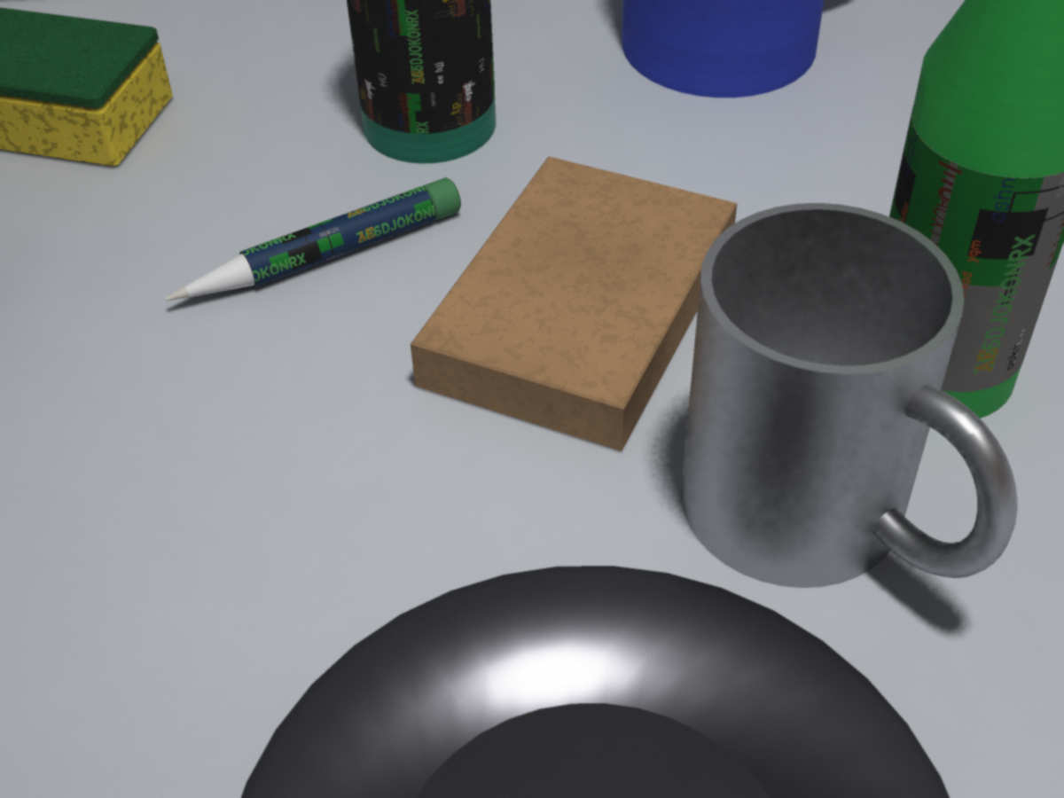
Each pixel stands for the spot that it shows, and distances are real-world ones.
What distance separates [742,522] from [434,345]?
4.87 inches

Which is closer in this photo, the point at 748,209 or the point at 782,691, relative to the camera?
the point at 782,691

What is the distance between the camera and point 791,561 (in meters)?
0.40

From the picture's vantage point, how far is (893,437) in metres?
0.36

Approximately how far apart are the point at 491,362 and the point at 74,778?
18.0 cm

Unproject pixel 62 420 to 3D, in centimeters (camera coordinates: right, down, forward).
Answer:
(-16.1, 0.7, 46.3)

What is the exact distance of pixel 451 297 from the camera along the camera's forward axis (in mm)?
470

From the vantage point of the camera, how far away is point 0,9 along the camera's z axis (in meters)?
0.59

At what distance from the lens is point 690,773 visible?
14.22 inches

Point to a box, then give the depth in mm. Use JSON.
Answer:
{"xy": [574, 301], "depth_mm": 467}

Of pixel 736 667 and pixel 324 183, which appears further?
pixel 324 183

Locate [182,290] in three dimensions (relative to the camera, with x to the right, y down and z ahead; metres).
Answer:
(-0.129, -0.040, 0.495)

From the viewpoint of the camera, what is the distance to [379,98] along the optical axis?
546 mm

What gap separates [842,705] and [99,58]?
397 millimetres

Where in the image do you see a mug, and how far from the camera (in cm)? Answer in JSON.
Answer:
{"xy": [828, 434], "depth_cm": 35.8}

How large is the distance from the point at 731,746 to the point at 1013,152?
0.597ft

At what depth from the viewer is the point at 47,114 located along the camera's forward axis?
551 millimetres

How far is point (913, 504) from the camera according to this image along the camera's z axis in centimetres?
42.9

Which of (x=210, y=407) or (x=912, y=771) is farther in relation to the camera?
(x=210, y=407)
